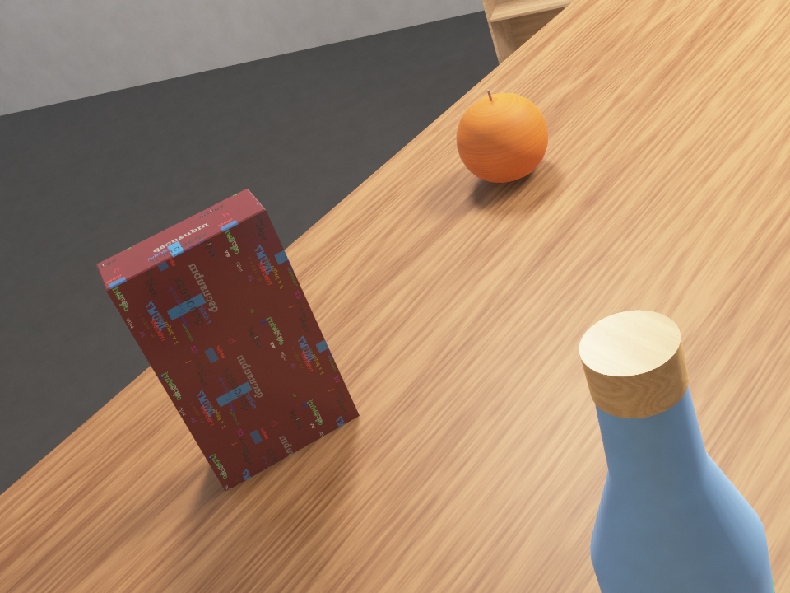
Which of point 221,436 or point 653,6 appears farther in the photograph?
point 653,6

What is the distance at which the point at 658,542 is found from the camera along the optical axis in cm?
31.5

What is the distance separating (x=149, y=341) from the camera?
1.913 ft

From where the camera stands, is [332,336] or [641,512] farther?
[332,336]

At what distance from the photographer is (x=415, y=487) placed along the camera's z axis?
1.972ft

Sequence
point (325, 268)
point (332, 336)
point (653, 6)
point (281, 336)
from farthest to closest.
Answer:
point (653, 6), point (325, 268), point (332, 336), point (281, 336)

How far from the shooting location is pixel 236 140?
129.00 inches

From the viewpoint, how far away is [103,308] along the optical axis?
262.8cm

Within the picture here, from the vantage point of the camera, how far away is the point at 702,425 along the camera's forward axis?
1.865ft

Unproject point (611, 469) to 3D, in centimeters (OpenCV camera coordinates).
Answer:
(7.0, 5.6, 31.6)

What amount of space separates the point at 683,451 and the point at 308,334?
0.357 meters

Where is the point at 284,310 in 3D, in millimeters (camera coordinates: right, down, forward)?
(-69, 9, 612)

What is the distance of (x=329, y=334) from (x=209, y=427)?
16.1cm

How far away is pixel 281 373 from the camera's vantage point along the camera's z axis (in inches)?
24.82

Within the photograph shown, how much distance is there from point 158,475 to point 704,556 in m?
0.460

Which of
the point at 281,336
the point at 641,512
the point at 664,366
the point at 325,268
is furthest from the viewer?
the point at 325,268

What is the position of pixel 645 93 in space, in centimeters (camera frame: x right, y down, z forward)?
(23.3, -18.9, 91.4)

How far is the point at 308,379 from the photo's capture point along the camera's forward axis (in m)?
0.641

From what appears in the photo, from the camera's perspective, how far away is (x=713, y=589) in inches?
12.48

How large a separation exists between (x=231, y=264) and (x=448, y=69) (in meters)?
2.719

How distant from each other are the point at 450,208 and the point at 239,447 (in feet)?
1.036

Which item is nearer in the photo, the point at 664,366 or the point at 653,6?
the point at 664,366

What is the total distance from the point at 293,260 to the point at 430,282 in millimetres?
154
